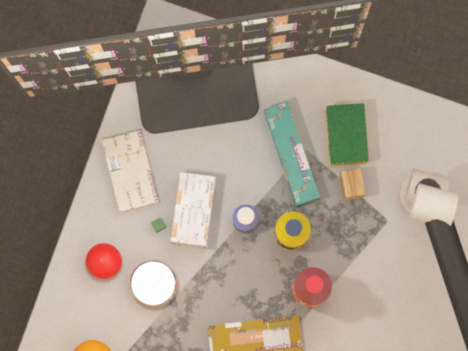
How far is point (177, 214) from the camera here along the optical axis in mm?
2899

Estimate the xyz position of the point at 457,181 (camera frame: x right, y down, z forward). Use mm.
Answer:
(412, 11, 2977)

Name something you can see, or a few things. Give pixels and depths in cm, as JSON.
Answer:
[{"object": "cube", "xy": [158, 224], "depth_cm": 295.1}, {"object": "can", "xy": [153, 284], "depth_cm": 292.3}]

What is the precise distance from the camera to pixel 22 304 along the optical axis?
360.9cm

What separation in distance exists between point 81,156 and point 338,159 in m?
0.883

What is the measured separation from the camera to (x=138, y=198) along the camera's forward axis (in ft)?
9.687

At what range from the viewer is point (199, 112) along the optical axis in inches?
117.52

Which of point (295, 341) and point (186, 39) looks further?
point (295, 341)

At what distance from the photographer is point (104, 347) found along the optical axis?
2890 mm

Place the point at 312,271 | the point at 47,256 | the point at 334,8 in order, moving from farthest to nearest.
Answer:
the point at 47,256, the point at 312,271, the point at 334,8

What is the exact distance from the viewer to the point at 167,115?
9.793 ft

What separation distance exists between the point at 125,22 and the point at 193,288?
93.3 centimetres

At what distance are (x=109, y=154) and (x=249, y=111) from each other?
0.271 m

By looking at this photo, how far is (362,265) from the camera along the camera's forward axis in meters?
2.960

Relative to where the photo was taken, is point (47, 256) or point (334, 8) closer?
point (334, 8)

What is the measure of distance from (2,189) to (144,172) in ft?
2.528

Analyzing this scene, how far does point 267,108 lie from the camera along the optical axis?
2.954 m

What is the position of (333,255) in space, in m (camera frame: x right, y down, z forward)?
(0.182, 0.147, 2.960)
